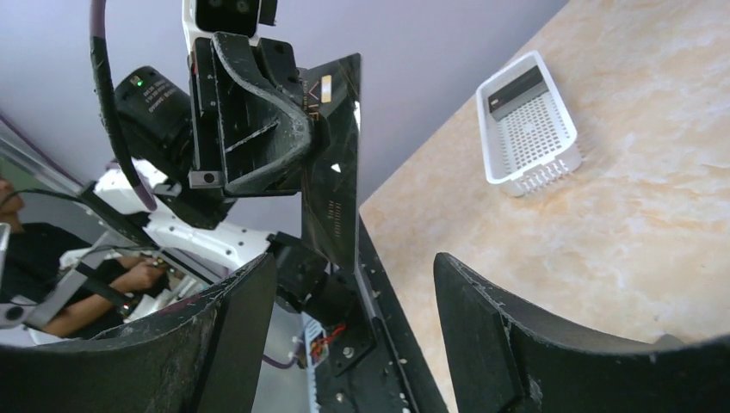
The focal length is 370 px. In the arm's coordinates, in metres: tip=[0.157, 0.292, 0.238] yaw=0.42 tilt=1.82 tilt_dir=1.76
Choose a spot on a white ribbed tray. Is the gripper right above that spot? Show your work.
White ribbed tray: pixel (530, 151)
Where the gripper would land: (355, 260)
Gap right in the picture ~ 0.112 m
Gap up in the picture ~ 0.330 m
Picture right, in the arm's axes = (cos(yaw), sin(yaw)) = (cos(0.42), sin(0.42)) = (0.913, 0.408)
Picture up, in the arm's axes = (-sin(yaw), cos(yaw)) = (-0.408, 0.913)
Move = gap right * picture right + gap up * picture up = 0.112 * (0.913, 0.408) + 0.330 * (-0.408, 0.913) = (-0.032, 0.347) m
Target = tip + move = (0.157, 0.292) + (-0.032, 0.347) = (0.125, 0.639) m
Distance to move = sqrt((-0.032)**2 + 0.347**2) = 0.348 m
Lined up (within 0.02 m)? 0.348 >= 0.02, so no
